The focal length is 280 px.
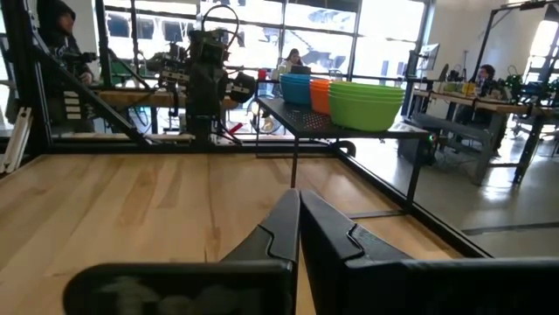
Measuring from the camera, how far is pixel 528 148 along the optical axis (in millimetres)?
3155

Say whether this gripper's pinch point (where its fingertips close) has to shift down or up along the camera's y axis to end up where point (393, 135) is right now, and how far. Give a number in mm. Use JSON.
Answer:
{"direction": "up", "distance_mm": 50}

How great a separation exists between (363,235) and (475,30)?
4958 millimetres

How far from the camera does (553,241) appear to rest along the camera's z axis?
2.08 meters

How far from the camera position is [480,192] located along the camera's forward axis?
289.6 cm

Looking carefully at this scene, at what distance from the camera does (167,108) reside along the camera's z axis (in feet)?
5.52

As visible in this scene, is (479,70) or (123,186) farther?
(479,70)

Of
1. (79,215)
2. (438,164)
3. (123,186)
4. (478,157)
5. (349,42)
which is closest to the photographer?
(79,215)

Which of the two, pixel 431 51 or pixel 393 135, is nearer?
pixel 393 135

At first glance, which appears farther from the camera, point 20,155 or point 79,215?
point 20,155

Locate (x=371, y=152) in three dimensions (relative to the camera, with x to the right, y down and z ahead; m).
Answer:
(1.332, -0.036, 4.055)

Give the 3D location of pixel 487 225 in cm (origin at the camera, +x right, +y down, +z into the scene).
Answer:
(166.3, 55.6, 223.0)

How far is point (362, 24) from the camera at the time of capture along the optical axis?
468.6 centimetres

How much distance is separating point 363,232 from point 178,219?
41.9 centimetres

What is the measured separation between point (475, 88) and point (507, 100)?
0.33 m

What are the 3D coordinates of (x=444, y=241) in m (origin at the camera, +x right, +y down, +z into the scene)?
(0.258, 0.134, 0.439)

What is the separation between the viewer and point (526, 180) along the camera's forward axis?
327.3cm

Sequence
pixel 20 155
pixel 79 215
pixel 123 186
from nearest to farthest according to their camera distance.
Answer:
pixel 79 215, pixel 123 186, pixel 20 155

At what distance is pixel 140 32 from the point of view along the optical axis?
421.4 centimetres

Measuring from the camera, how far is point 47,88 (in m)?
0.65

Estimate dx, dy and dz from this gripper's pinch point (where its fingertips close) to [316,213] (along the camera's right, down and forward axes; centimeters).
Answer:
(0.1, -0.1, -2.4)

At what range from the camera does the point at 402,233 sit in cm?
45.3

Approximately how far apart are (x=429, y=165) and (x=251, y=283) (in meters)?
4.08

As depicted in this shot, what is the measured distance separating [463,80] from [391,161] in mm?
1301

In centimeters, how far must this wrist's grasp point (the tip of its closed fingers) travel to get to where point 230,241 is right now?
32.0

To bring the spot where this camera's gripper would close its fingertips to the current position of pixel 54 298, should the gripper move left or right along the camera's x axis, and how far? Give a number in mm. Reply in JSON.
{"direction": "left", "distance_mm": 239}

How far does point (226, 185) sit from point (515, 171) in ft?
13.07
